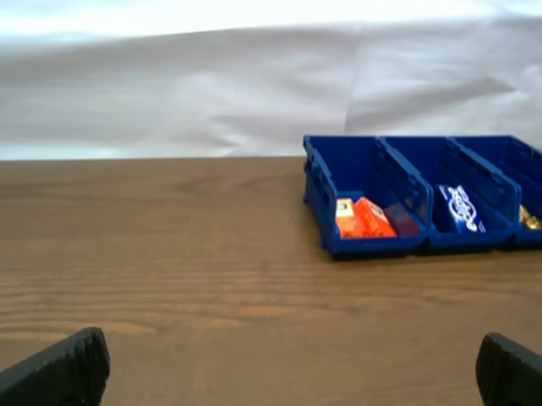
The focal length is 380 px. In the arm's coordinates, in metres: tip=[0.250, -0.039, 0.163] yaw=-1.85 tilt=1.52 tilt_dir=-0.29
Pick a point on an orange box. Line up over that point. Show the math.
Orange box: at (378, 228)
Where the gripper would land: below the image
Error right in the image ≈ 0.090 m
Error up in the image ≈ 0.285 m
Image right, in the arm's axes = (cos(yaw), sin(yaw)) = (cos(-1.85), sin(-1.85)) = (-0.276, -0.961)
Image up, in the arm's axes = (-sin(yaw), cos(yaw)) = (0.961, -0.276)
Move = error right × image right + error up × image up = 0.090 × (-0.276, -0.961) + 0.285 × (0.961, -0.276) = (0.249, -0.165) m
Target = tip + move = (0.250, -0.039) + (0.249, -0.165) = (0.499, -0.204) m
Length of the move = √(0.249² + (-0.165)²) = 0.299 m
Lined up to begin with (within 0.02 m)? 0.299 ≥ 0.02, so no
